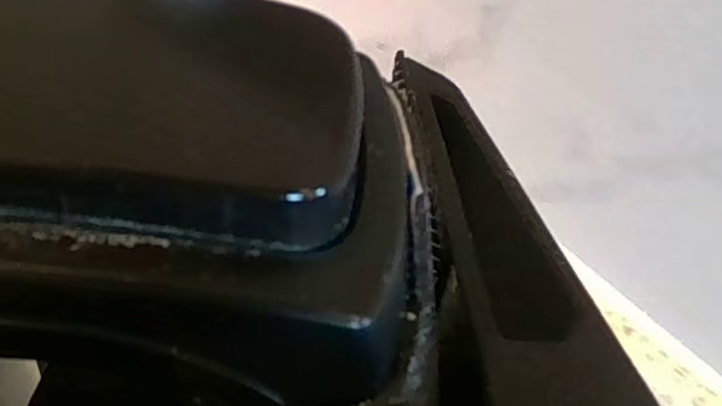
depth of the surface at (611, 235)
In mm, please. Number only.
267
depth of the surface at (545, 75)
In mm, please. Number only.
246
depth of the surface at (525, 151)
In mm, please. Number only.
265
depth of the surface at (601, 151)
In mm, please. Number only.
246
